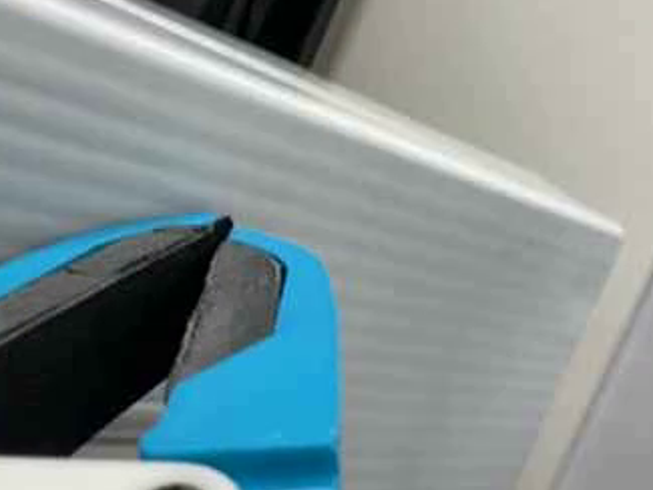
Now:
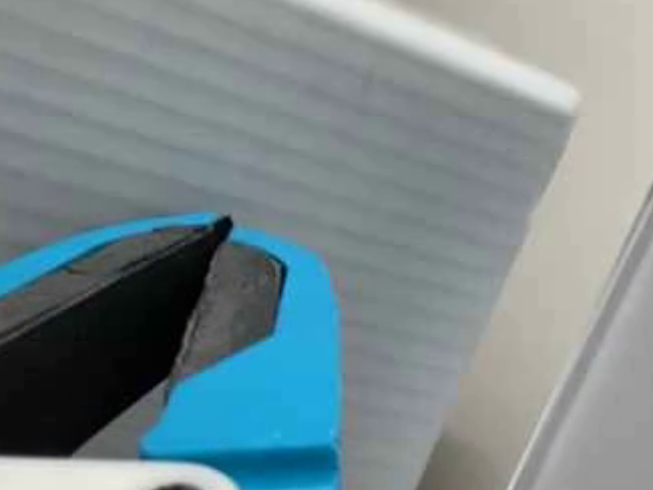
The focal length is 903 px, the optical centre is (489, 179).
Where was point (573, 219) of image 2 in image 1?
[610, 324]
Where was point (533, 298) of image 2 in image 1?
[574, 394]
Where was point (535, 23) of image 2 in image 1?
[578, 154]
